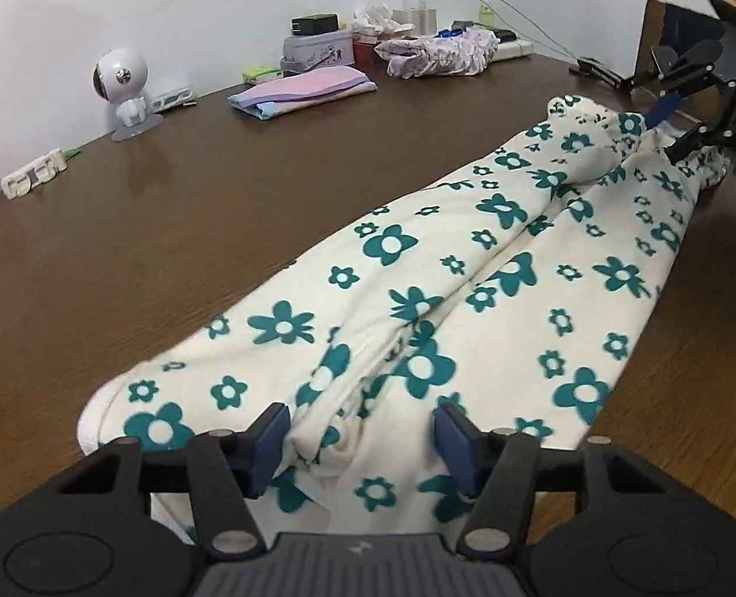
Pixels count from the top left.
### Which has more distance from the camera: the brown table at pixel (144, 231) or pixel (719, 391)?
That would be the brown table at pixel (144, 231).

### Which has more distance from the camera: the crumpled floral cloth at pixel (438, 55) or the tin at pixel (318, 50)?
That would be the tin.

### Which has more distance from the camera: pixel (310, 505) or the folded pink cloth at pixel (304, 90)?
That would be the folded pink cloth at pixel (304, 90).

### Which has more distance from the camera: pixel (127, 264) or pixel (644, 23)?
That would be pixel (644, 23).

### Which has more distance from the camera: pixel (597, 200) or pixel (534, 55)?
That would be pixel (534, 55).

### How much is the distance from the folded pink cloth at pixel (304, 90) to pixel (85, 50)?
Roughly 14.9 inches in a straight line.

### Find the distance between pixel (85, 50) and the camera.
Roughly 18.7 inches.

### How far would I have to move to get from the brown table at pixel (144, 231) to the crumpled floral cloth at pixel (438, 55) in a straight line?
About 17.4 inches apart.

